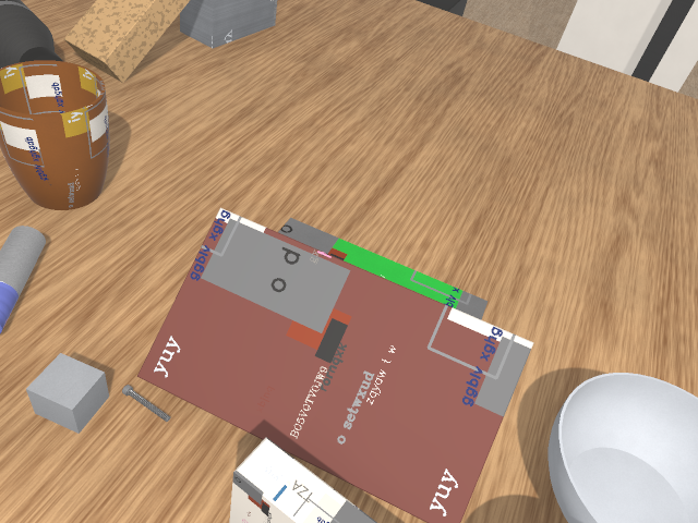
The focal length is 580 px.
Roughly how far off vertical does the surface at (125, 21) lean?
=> 56°.
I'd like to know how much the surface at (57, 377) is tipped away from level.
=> 0°.
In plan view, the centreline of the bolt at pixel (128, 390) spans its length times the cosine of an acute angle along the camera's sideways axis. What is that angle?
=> 31°.
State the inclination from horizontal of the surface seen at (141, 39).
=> 90°.
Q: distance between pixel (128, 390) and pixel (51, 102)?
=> 20 cm.
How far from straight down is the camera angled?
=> 47°.
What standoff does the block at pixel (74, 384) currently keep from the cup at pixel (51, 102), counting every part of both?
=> 12 cm.
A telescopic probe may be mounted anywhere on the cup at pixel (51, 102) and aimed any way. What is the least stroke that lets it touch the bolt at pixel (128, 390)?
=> 14 cm.
